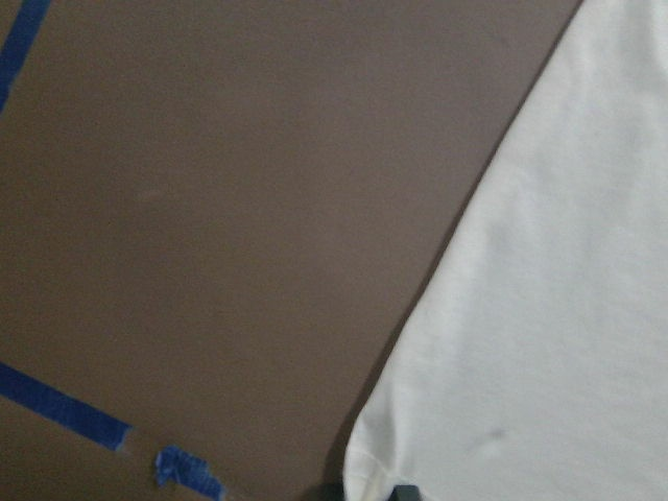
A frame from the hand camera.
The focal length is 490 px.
Are the camera and the surface at (x=456, y=58) more than 70 mm apart? True or false?
true
how far apart the surface at (x=321, y=278) and the surface at (x=456, y=58)
A rough figure will do.
roughly 84 mm
Let me know the depth of the surface at (x=99, y=248). A rough figure will do.
roughly 165 mm
The surface at (x=223, y=438) is how far from the camera? A rough figure will do.
roughly 158 mm
